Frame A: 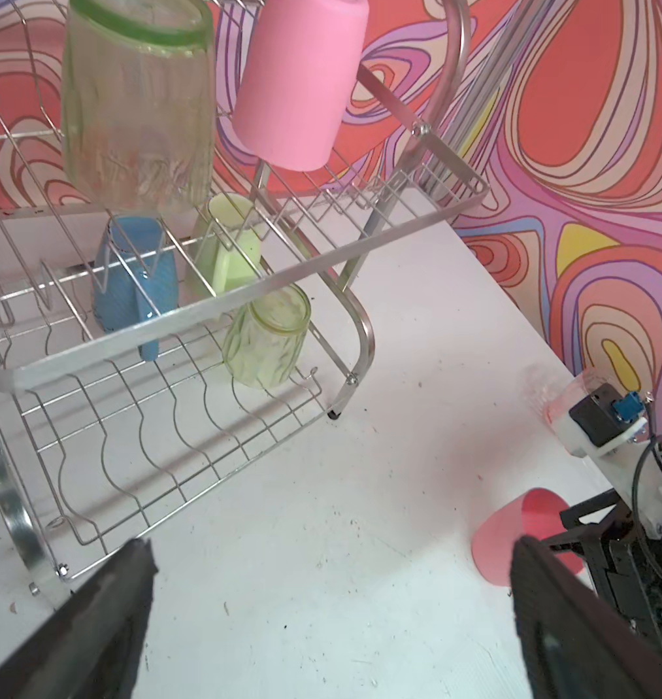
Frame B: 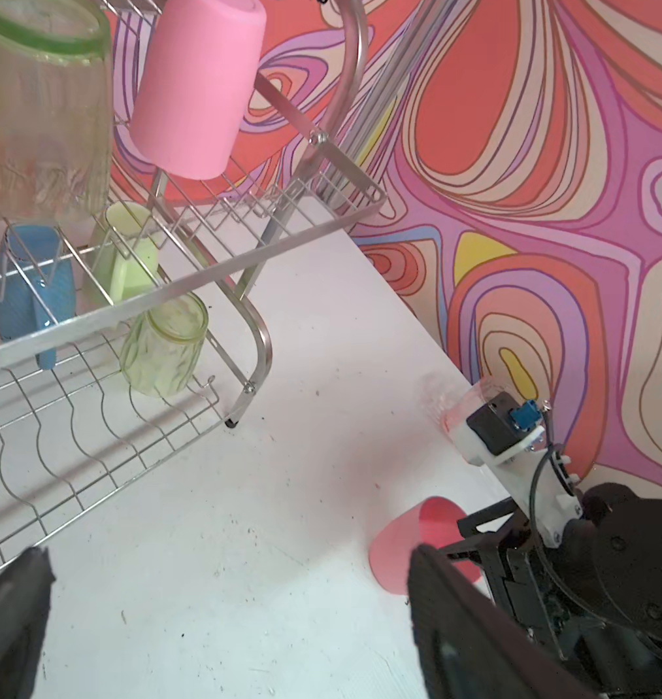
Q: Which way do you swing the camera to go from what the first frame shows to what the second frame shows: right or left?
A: right
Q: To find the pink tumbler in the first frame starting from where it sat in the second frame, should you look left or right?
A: right
